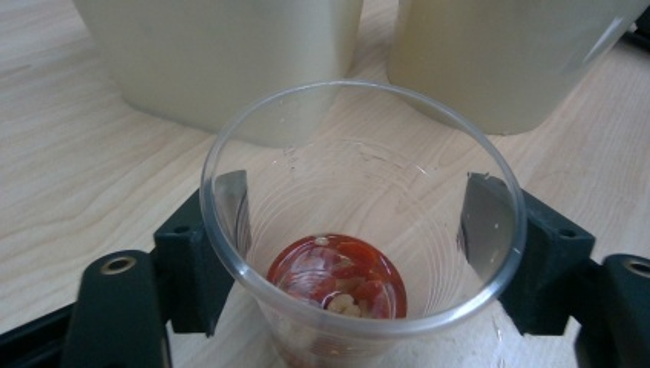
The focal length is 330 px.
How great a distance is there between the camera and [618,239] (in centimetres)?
18.2

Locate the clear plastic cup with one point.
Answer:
(361, 223)

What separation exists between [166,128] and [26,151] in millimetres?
78

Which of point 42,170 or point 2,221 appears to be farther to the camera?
point 42,170

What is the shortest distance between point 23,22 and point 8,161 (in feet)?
0.609

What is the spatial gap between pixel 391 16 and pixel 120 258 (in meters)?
0.359

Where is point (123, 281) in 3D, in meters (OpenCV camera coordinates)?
(-0.038, 0.018, 0.062)

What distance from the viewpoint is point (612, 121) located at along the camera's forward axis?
0.251 meters

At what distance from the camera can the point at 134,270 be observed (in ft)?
0.213

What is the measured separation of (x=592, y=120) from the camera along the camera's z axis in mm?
250

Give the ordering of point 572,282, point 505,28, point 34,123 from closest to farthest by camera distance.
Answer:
1. point 572,282
2. point 505,28
3. point 34,123

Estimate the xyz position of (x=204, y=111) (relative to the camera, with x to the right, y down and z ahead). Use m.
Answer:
(-0.073, -0.045, 0.202)

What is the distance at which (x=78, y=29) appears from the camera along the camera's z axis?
29.0 cm

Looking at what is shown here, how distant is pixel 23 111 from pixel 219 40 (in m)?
0.160

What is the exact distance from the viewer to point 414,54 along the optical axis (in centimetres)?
22.7

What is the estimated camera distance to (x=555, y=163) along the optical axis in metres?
0.218

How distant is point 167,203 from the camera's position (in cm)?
17.9

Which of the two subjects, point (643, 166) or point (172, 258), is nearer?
point (172, 258)
